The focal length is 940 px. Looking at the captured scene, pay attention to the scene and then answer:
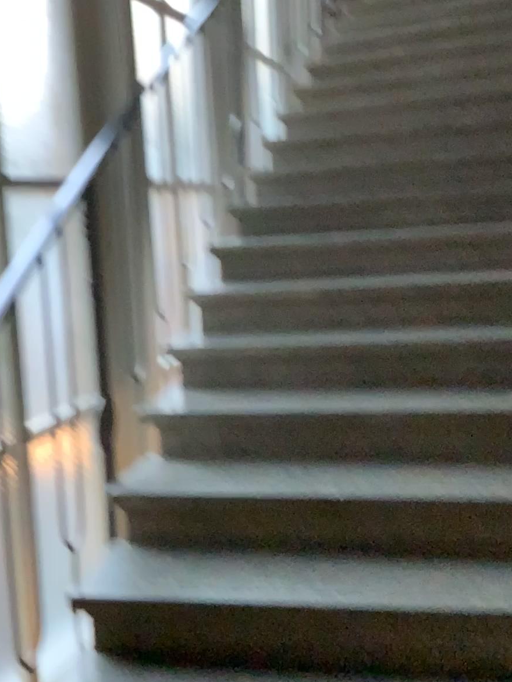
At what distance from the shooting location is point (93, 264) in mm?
3684

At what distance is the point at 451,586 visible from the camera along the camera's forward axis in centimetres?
228

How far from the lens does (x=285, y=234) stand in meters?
3.93

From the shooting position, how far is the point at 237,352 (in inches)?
129

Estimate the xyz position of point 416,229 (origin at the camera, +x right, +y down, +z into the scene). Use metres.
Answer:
(0.63, -0.44, 3.68)

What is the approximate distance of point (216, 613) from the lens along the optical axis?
92.4 inches

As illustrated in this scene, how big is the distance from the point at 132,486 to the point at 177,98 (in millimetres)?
1860

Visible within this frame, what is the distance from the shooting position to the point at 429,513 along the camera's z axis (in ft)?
8.23

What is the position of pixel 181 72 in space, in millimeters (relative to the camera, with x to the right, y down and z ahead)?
(-316, -1140, 3895)

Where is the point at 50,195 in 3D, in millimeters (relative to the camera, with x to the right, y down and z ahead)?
(-721, -510, 3224)

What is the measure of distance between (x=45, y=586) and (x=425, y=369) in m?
1.32

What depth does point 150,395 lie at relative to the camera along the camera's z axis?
3692 mm

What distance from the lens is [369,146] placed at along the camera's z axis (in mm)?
4341

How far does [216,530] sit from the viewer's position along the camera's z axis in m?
2.60

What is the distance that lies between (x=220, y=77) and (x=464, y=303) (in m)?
1.95

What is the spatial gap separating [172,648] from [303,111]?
322 centimetres
